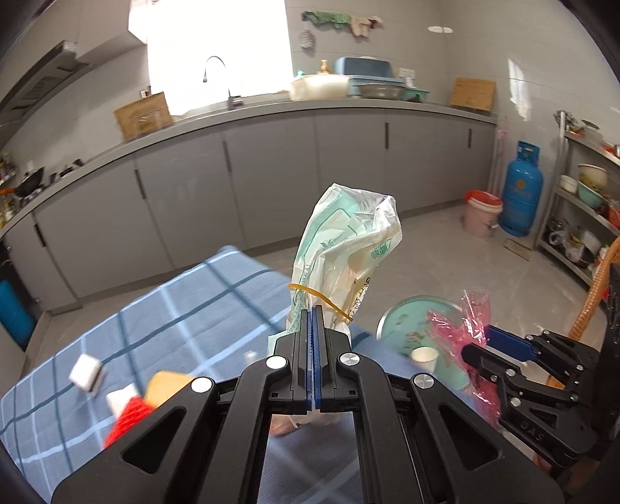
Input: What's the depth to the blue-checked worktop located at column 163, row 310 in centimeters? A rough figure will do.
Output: 34 cm
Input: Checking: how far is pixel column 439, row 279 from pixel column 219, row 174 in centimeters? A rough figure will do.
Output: 114 cm
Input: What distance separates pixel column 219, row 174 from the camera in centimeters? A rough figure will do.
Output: 99 cm
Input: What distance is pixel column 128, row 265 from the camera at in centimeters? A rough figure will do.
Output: 103 cm
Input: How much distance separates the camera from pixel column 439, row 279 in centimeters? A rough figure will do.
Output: 103 cm
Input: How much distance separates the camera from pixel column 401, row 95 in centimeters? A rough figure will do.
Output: 109 cm
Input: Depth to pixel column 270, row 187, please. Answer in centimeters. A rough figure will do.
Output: 110 cm
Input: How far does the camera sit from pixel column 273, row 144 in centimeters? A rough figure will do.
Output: 99 cm
